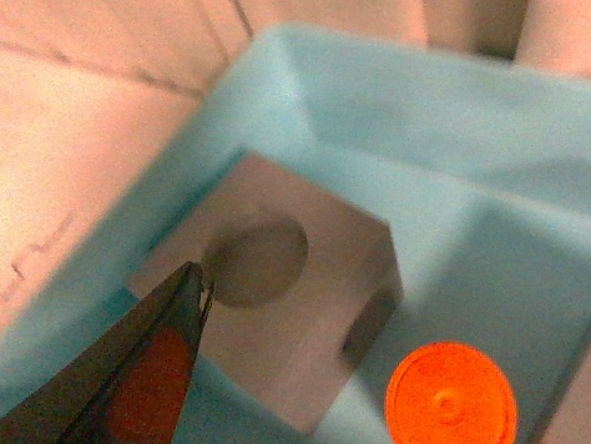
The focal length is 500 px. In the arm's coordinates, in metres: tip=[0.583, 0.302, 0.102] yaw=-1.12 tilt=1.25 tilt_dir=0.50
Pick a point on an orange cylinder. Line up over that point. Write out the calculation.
Orange cylinder: at (453, 399)
Going straight down, the gripper lands at: (405, 403)
Error right in the image ≈ 0.017 m
Error up in the image ≈ 0.001 m
Image right, in the arm's axes = (cos(yaw), sin(yaw)) = (cos(-1.12), sin(-1.12)) = (0.436, -0.900)
Image up, in the arm's axes = (-sin(yaw), cos(yaw)) = (0.900, 0.436)
Move = error right · image right + error up · image up = 0.017 · (0.436, -0.900) + 0.001 · (0.900, 0.436) = (0.008, -0.015) m
Goal = tip + move = (0.583, 0.302) + (0.008, -0.015) = (0.591, 0.287) m
Distance to move = √(0.008² + (-0.015)²) = 0.017 m
Lined up before the move (within 0.02 m)? 0.017 < 0.02, so yes
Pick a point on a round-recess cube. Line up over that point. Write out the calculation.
Round-recess cube: at (266, 286)
Going straight down, the gripper lands at: (405, 403)
Error right in the image ≈ -0.057 m
Error up in the image ≈ 0.048 m
Image right, in the arm's axes = (cos(yaw), sin(yaw)) = (cos(-1.12), sin(-1.12)) = (0.436, -0.900)
Image up, in the arm's axes = (-sin(yaw), cos(yaw)) = (0.900, 0.436)
Move = error right · image right + error up · image up = -0.057 · (0.436, -0.900) + 0.048 · (0.900, 0.436) = (0.018, 0.072) m
Goal = tip + move = (0.583, 0.302) + (0.018, 0.072) = (0.601, 0.374) m
Distance to move = √(0.018² + 0.072²) = 0.074 m
Lined up before the move (within 0.02 m)? 0.074 ≥ 0.02, so no
